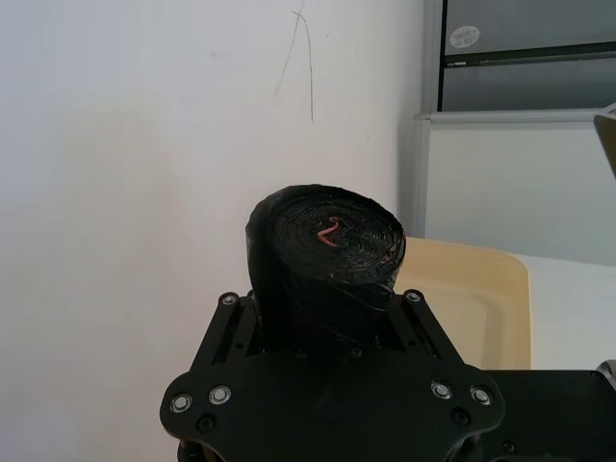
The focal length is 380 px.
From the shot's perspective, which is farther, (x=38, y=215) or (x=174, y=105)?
(x=174, y=105)

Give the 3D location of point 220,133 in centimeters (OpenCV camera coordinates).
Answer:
(-7.1, -8.1, 31.1)

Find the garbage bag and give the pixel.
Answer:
(322, 250)

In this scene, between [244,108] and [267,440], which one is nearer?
[267,440]

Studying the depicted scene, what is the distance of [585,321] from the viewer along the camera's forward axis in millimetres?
706

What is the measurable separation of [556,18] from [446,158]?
58.4 cm

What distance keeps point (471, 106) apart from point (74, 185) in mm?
1184

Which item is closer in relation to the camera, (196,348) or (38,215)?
(38,215)

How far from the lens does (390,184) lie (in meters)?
0.847

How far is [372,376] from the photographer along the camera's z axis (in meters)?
0.113

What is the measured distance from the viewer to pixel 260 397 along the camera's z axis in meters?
0.105

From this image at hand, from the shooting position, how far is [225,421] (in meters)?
0.097

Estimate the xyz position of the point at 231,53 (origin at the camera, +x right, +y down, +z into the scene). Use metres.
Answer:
(-0.062, -0.147, 0.309)

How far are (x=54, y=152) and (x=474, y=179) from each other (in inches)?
31.76

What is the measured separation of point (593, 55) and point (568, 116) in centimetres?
45.6

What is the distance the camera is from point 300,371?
0.115 m

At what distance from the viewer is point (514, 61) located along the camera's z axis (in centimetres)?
107.4

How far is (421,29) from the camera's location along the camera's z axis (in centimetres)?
96.9
